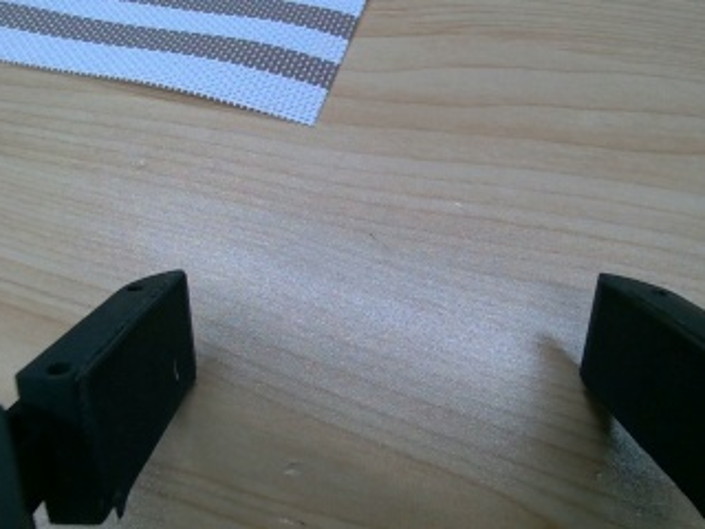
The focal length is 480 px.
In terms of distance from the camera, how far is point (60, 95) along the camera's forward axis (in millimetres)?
140

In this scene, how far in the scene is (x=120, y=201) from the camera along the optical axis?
0.400 ft

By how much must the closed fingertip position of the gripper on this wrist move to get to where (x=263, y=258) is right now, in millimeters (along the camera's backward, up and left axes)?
(-2, 8, 29)

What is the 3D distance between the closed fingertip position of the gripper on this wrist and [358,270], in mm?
8

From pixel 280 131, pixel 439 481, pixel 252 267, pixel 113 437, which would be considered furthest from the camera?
pixel 280 131

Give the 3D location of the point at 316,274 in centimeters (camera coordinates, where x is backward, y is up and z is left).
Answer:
(-11.3, -0.2, 0.9)

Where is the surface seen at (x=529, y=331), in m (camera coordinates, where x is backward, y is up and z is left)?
(-0.107, -0.015, -0.040)

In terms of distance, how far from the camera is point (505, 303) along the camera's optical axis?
0.362 feet

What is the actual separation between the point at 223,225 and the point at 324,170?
0.100 feet

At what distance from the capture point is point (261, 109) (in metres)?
0.137

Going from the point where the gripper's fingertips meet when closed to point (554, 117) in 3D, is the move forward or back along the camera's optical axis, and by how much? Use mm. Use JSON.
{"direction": "forward", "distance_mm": 26}

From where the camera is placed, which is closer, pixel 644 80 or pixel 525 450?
pixel 525 450

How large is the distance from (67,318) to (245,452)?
0.169 ft

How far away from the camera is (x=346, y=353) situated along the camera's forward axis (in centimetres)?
10.4

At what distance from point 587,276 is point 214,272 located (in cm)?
8.8

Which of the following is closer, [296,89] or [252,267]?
[252,267]

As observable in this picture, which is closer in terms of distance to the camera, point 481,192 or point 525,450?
point 525,450

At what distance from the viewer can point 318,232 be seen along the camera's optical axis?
11.8cm

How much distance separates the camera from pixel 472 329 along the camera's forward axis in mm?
107

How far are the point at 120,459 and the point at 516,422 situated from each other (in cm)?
7.3

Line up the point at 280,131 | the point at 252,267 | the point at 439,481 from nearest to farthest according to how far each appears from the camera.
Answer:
the point at 439,481
the point at 252,267
the point at 280,131

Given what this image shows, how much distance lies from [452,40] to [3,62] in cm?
14.1

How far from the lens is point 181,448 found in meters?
0.094

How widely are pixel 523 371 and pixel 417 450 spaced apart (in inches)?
1.13

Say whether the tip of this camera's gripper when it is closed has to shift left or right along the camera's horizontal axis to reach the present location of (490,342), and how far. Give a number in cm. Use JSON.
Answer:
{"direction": "right", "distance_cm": 2.3}

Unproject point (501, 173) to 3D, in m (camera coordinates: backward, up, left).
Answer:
(-0.128, 0.024, -0.040)

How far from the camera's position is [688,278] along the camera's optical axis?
11.4 centimetres
